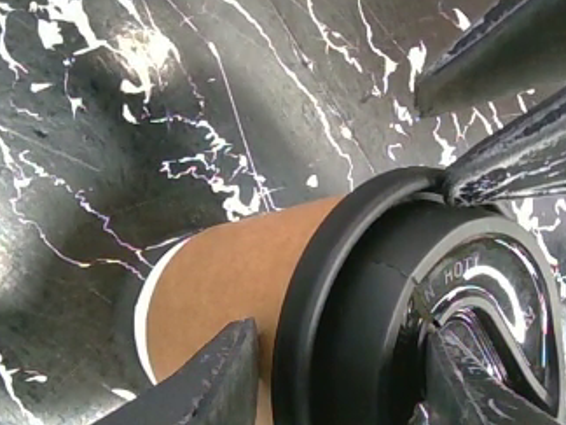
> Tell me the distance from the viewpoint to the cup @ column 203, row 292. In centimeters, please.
17.7
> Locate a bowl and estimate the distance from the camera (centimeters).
Can't see any bowl.
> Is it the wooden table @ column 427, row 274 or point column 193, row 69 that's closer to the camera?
Not in frame.
